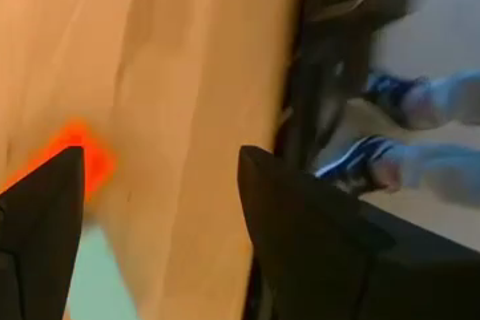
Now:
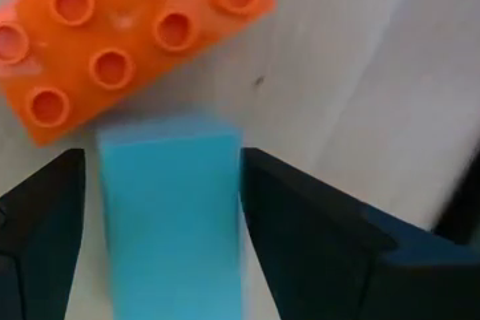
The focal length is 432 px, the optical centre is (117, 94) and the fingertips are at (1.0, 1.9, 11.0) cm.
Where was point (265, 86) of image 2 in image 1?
[131, 203]
